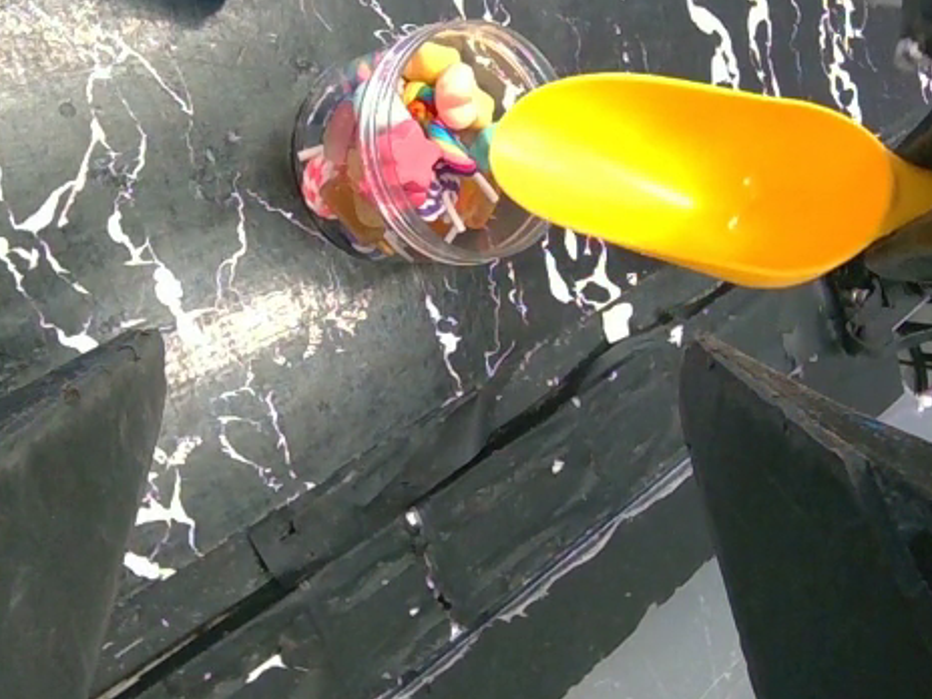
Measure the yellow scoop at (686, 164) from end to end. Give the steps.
Real size ≈ 12.0 cm
Edges: (511, 108), (890, 231)
Size in the image = √((890 − 511)² + (231 − 108)²) = 398 px
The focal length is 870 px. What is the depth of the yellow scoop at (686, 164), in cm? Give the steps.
Distance = focal length × real size ÷ size in the image = 870 × 12.0 ÷ 398 = 26.2 cm
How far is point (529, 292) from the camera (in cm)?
38.2
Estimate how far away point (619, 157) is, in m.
0.290
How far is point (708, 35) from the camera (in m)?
0.452
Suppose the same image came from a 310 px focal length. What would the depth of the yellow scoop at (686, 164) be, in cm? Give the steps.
Distance = focal length × real size ÷ size in the image = 310 × 12.0 ÷ 398 = 9.3 cm
